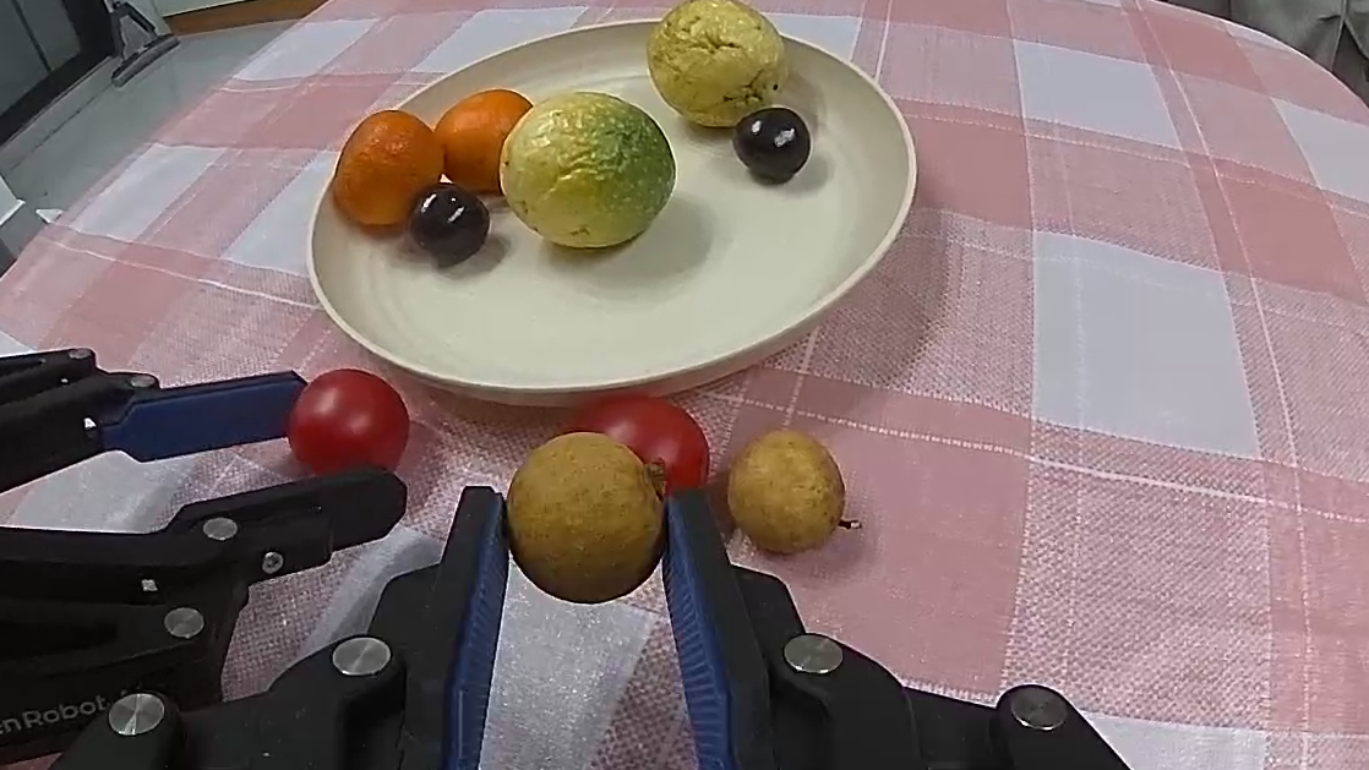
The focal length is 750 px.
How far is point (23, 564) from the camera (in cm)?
8.8
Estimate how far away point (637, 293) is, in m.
0.24
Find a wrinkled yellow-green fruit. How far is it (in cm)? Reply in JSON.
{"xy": [713, 50], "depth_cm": 26.2}
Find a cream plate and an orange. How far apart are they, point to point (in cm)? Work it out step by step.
Cream plate: at (740, 266), depth ≈ 24.0 cm
Orange: at (393, 156), depth ≈ 25.5 cm
Difference across the image ≈ 12.5 cm
Depth difference = 25.5 - 24.0 = 1.5 cm
Straight-line distance = sqrt(difference across the image^2 + depth difference^2) = sqrt(12.5^2 + 1.5^2) = 12.6 cm
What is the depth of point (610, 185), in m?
0.23
